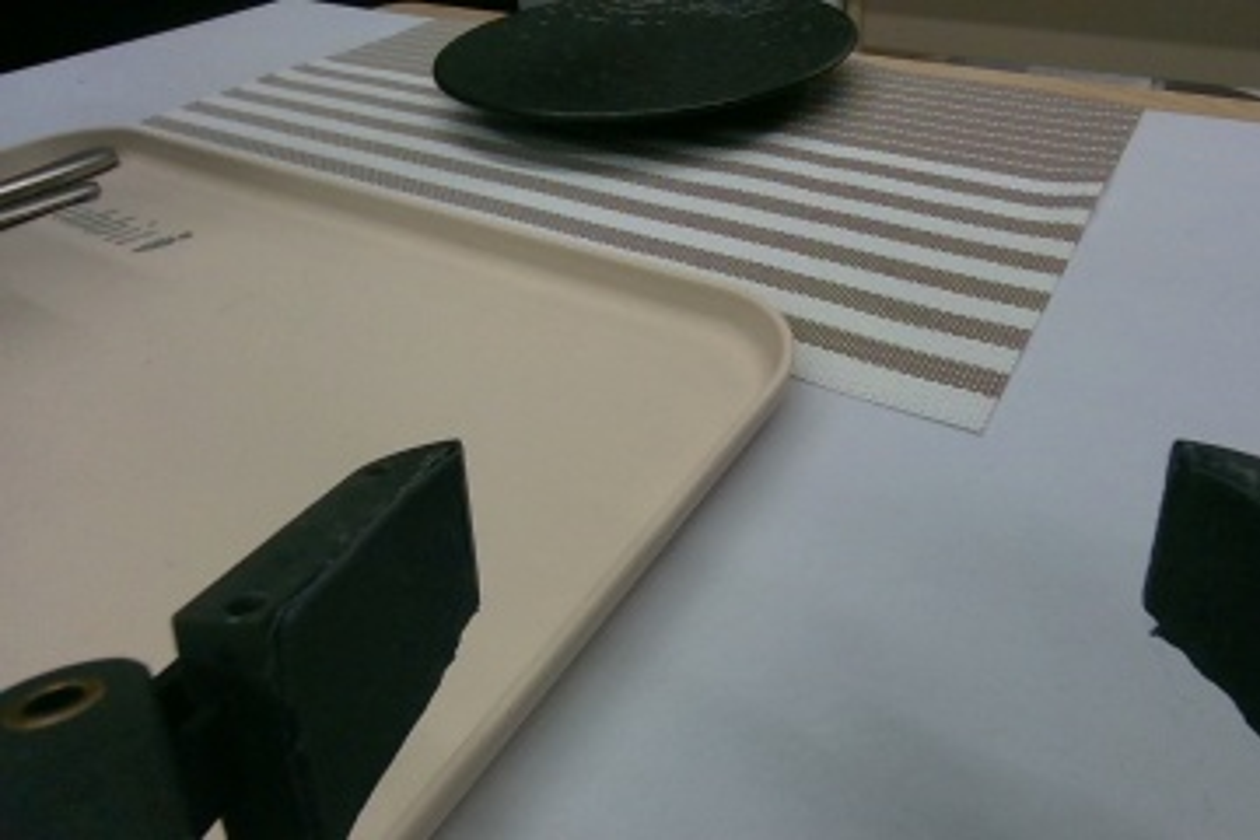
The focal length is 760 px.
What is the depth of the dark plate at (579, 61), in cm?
36.9
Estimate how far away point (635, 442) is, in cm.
19.0
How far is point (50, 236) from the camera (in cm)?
29.2
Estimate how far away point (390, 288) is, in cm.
25.0
